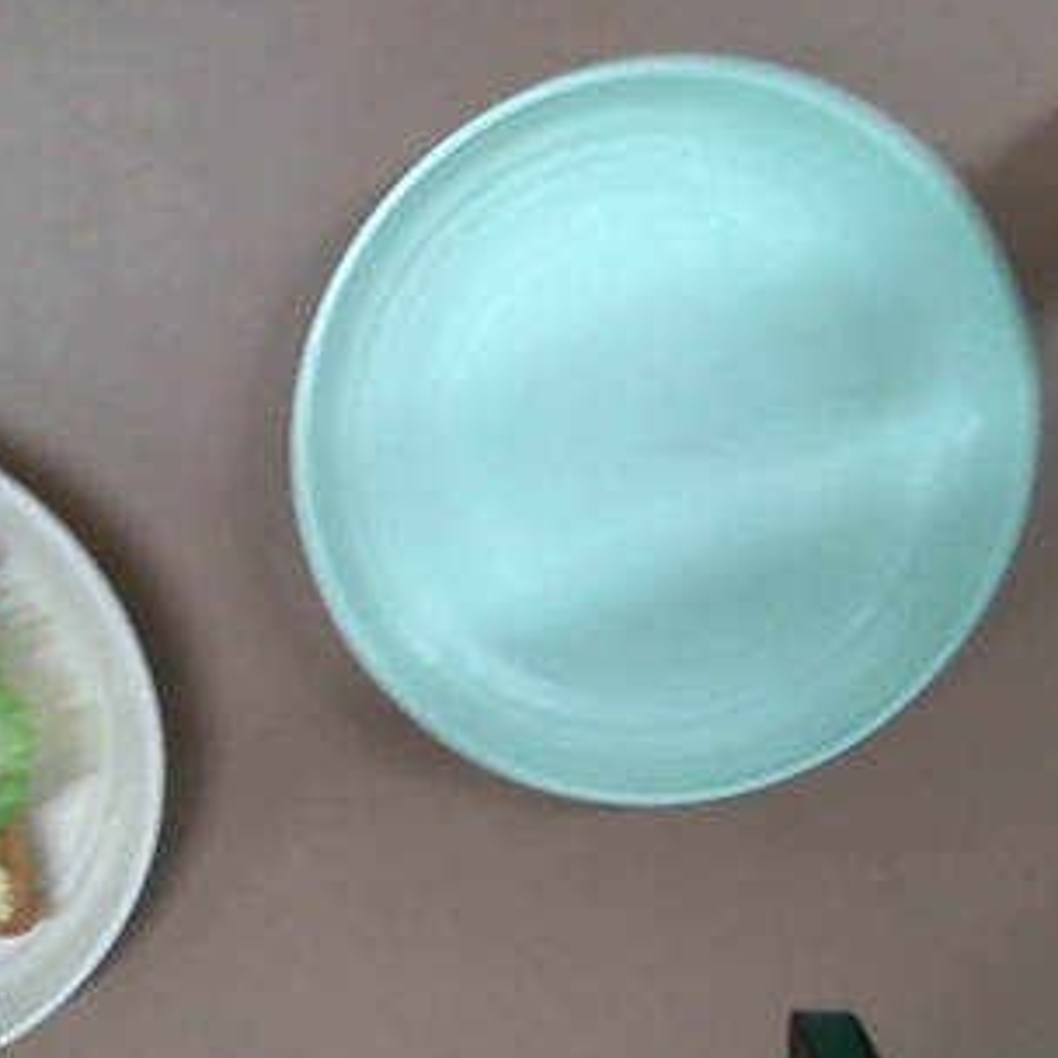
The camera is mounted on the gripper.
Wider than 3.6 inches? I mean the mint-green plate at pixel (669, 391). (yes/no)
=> yes
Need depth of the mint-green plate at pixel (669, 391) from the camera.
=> About 14.9 inches.
